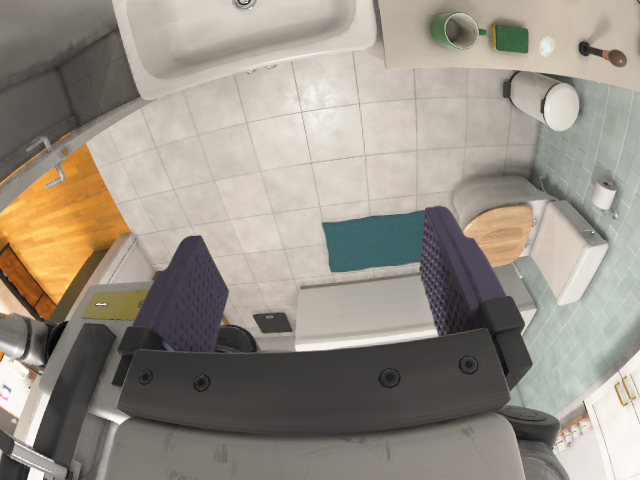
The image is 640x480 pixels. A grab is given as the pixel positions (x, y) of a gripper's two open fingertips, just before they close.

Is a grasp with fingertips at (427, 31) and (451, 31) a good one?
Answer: Yes

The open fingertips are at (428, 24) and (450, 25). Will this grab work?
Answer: Yes

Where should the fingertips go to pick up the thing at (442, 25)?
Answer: [[442, 47], [443, 9]]

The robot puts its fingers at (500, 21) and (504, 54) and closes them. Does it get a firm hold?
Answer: Yes

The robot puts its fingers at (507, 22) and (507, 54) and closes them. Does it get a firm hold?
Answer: Yes

